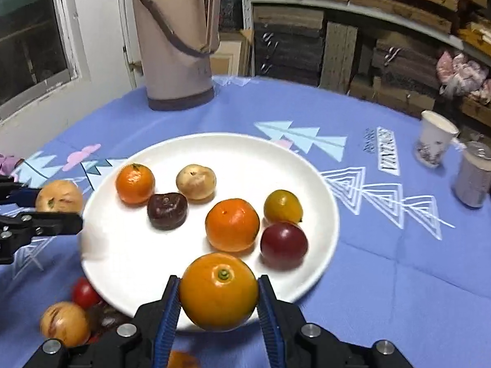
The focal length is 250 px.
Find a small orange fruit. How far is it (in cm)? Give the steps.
Pixel: (135, 180)
Edges: (135, 163), (135, 204)
Apparent span = 204 − 163 = 41 px
Actual span ≈ 4.6 cm
Distance from the camera = focal length × actual span ÷ apparent span = 250 × 4.6 ÷ 41 = 28.0 cm
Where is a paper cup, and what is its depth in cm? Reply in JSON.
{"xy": [426, 152], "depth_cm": 30.9}
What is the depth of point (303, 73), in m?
1.164
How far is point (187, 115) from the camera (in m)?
0.475
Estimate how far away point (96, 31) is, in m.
1.024
